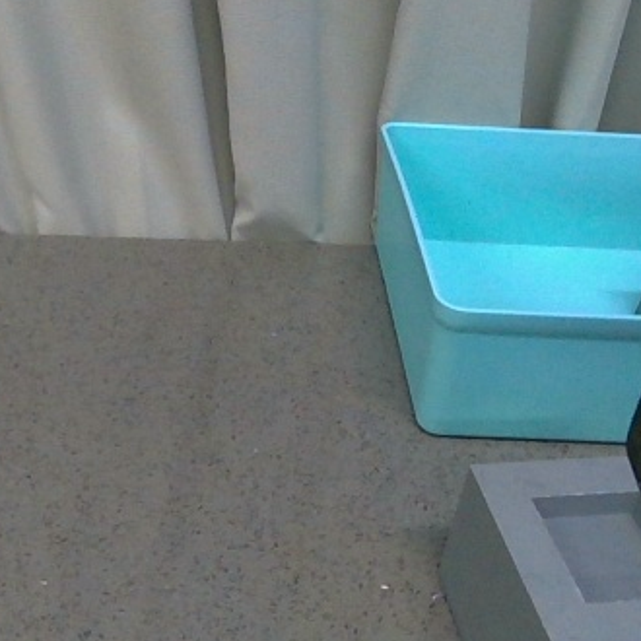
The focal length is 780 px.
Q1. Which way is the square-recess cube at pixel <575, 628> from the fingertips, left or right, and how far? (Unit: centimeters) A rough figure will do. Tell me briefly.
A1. Looks like 12 centimeters to the right.

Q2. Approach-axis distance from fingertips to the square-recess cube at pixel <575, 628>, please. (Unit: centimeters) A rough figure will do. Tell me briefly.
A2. Something like 10 centimeters.

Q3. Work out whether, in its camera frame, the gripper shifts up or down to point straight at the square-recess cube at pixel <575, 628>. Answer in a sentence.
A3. Camera frame says down.

